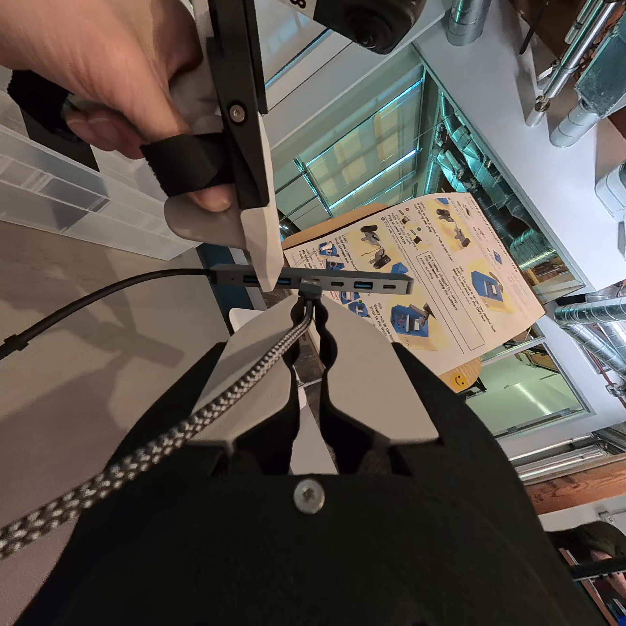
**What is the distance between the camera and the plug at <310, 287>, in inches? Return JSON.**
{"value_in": 5.4}

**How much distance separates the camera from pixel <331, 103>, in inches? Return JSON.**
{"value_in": 109.4}

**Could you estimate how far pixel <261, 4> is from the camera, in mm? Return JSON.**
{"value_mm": 2200}

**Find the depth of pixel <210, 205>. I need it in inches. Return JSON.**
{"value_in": 5.1}

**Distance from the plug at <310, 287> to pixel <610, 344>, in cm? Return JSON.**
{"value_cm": 395.5}

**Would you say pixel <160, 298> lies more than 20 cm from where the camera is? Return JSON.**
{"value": true}

